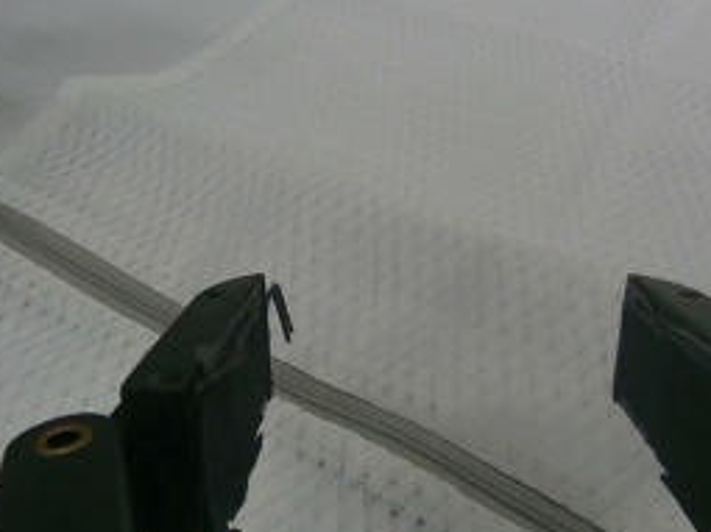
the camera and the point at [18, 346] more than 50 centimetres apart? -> Nope.
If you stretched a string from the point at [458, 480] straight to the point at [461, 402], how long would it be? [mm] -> 22 millimetres.
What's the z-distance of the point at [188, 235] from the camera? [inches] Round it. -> 9 inches.
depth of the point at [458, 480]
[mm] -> 156 millimetres.
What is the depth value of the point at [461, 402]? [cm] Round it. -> 17 centimetres.
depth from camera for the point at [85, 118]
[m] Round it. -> 0.28 metres.
